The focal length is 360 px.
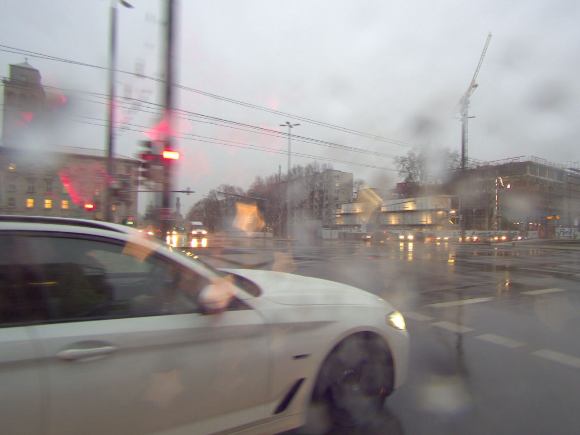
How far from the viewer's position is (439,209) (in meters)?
70.6

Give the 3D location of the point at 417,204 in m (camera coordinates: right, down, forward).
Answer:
(26.14, -2.45, 71.76)

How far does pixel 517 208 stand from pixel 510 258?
69.6 ft

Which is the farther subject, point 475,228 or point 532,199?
point 532,199

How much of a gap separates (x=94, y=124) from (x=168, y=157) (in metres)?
11.1

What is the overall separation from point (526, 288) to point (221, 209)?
13118 millimetres

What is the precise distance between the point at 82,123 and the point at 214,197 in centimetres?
744

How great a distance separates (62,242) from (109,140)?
62.5 feet

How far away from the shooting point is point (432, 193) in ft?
229

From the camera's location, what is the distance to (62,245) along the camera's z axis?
72.5 inches

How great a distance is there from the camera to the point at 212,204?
17.2 meters

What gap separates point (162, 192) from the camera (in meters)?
10.00

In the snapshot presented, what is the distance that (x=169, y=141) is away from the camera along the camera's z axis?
401 inches

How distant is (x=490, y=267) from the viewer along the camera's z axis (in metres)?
38.2

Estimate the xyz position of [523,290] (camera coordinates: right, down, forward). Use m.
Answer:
(5.34, 1.60, 7.87)

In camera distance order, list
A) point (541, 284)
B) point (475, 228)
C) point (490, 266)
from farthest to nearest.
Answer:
point (475, 228) → point (490, 266) → point (541, 284)

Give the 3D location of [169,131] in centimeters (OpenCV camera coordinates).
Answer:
(-333, -232, 1016)

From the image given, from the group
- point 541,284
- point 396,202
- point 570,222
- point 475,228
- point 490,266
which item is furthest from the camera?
point 396,202

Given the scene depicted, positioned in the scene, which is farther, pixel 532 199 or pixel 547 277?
pixel 532 199

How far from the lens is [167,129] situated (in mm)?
10194

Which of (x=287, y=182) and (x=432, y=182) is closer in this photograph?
(x=287, y=182)

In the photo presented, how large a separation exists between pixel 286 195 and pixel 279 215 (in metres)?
2.70

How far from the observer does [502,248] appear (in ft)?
106
